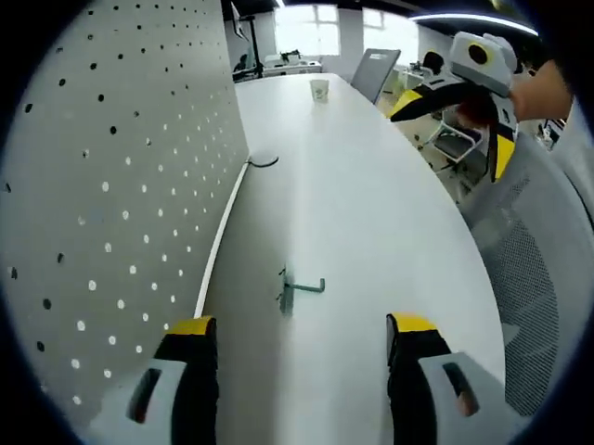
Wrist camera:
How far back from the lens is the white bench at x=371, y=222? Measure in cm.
23.6

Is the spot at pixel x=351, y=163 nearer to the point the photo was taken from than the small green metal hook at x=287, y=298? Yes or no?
no

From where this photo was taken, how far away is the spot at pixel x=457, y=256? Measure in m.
0.191

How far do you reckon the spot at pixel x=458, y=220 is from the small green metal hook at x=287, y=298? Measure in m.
0.272

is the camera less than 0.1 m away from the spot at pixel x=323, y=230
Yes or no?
no

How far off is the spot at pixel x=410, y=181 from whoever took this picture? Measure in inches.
11.3

